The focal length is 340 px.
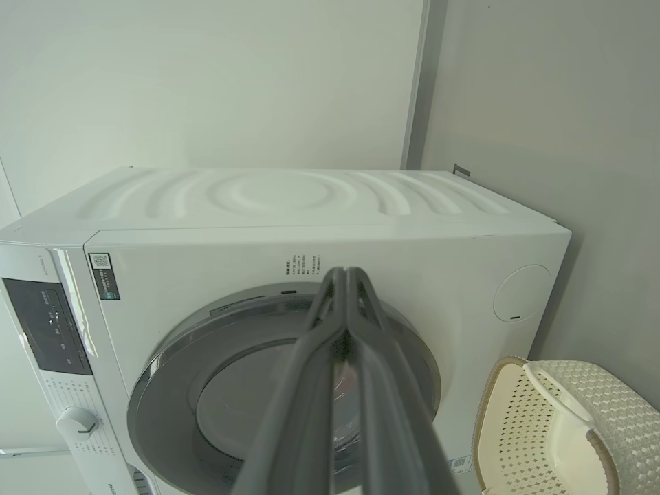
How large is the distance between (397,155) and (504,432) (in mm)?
701

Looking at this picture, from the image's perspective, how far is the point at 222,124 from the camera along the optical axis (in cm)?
86.5

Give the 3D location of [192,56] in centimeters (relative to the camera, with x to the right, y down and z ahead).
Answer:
(-32.2, -44.5, 80.8)

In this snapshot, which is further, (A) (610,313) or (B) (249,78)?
(B) (249,78)

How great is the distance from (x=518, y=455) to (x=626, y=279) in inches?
11.46

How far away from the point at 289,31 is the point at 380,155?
360 mm

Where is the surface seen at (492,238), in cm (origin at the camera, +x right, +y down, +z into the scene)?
(19.8, -1.1, 41.1)

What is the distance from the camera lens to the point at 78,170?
0.876 m

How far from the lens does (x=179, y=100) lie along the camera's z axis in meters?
0.835

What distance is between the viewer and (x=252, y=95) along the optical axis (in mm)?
852

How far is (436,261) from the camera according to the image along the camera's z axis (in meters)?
0.413

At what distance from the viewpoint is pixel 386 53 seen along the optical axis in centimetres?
84.1

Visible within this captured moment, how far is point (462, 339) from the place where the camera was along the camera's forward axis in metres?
0.457

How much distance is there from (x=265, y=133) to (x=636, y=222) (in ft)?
2.534

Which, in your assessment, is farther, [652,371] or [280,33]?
[280,33]

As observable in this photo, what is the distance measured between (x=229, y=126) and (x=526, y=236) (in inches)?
28.83

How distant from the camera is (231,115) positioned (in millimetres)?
862

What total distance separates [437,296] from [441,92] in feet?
2.144

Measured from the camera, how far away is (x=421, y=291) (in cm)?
42.5

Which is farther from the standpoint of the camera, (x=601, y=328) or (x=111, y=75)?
(x=111, y=75)

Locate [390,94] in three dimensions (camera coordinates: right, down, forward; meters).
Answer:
(0.151, -0.384, 0.872)
